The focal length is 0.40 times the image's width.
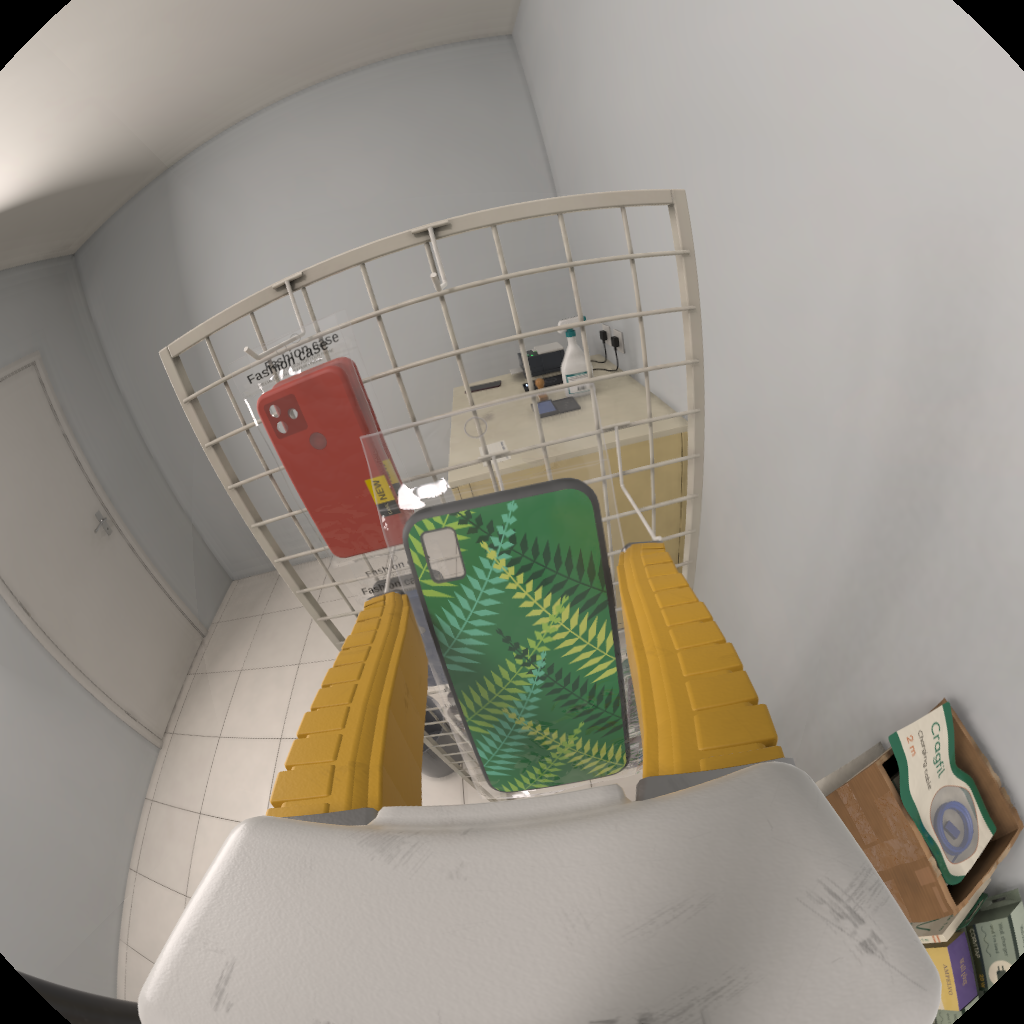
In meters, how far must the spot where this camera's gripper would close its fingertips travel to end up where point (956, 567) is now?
0.55

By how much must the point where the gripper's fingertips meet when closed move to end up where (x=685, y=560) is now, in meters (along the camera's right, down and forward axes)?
(0.217, 0.024, 0.317)

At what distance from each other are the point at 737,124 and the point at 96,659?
2.90 meters

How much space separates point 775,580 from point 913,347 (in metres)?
0.60

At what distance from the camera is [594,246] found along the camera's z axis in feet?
4.25

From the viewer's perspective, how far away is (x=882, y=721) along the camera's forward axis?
1.353ft

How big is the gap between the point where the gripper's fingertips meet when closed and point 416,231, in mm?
269

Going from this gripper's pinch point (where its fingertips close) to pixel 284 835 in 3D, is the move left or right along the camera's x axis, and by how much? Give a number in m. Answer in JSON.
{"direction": "left", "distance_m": 0.034}

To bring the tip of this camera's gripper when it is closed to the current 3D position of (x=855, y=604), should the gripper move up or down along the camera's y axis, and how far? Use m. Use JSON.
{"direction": "down", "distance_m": 0.117}

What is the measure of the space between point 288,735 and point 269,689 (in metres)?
0.33

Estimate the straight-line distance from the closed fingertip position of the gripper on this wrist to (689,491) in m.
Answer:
0.33

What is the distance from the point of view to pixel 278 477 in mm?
2110

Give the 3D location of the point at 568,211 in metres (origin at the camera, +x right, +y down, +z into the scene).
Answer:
(0.043, -0.231, 0.252)

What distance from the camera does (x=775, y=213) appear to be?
42.3 centimetres

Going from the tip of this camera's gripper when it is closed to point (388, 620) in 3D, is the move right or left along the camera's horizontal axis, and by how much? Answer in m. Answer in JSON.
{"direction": "left", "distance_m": 0.046}

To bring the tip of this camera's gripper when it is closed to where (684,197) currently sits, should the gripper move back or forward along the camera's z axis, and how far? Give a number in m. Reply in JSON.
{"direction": "forward", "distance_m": 0.080}

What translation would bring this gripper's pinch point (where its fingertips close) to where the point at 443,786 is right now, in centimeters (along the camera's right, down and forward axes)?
(-24.1, 91.7, 101.6)

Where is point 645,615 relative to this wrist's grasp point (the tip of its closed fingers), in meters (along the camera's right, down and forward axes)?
(0.033, -0.009, -0.061)

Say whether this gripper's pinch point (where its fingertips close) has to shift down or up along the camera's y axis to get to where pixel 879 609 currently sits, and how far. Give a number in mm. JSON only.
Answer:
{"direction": "down", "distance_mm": 114}

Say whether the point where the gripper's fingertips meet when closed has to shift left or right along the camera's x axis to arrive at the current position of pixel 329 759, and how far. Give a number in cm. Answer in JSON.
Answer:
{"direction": "left", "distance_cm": 4.0}
